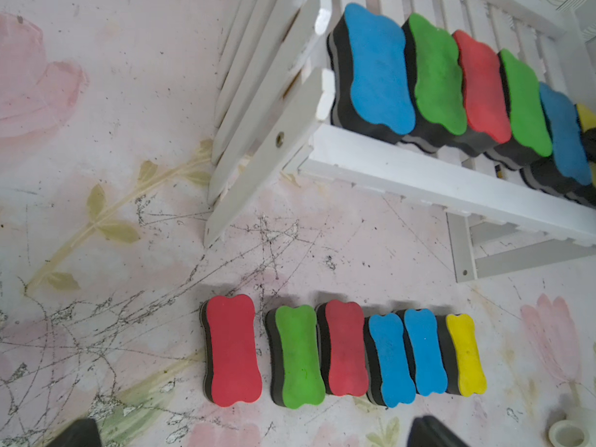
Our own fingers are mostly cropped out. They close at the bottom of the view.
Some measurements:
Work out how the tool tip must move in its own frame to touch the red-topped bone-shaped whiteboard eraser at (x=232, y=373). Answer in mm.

left: 15, down: 87, forward: 106

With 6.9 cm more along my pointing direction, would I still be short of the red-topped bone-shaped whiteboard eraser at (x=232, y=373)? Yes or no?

Yes.

